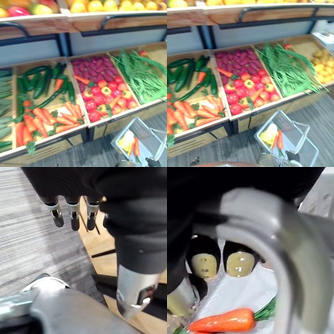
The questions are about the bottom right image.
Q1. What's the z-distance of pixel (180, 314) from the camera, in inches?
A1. 3.9 inches

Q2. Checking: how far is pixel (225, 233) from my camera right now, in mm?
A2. 63 millimetres

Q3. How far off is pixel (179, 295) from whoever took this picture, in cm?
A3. 8.3 centimetres

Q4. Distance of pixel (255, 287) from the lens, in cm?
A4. 39.0 centimetres

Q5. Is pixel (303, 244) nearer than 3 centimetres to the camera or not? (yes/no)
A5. No

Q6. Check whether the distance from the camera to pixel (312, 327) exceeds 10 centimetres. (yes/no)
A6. No

